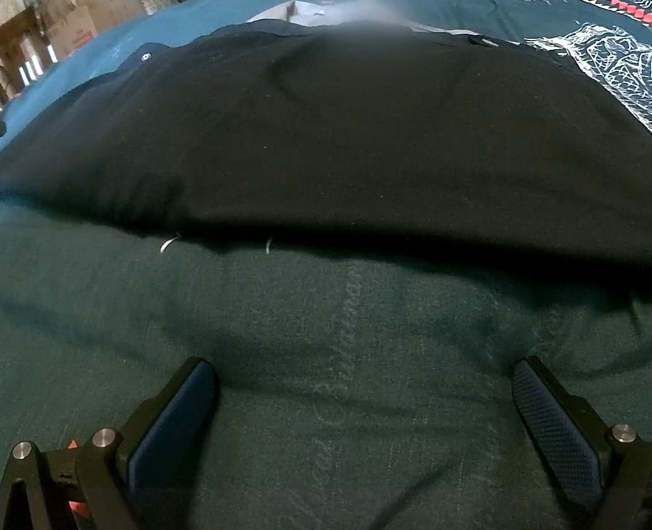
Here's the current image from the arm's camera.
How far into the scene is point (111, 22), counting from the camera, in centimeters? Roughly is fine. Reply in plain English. From the viewpoint of this photo, point (111, 22) is 111 cm away.
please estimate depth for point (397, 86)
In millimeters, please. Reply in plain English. The z-distance from the camera to point (397, 86) is 150 mm.
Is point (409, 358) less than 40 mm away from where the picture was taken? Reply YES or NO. NO
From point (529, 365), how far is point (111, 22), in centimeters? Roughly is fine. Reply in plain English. The straight-line distance between point (529, 365) and point (111, 22) is 188 cm.
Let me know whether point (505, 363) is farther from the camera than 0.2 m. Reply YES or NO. NO
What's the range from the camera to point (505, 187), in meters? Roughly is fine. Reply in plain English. The camera is separated from point (505, 187) by 0.11 m.
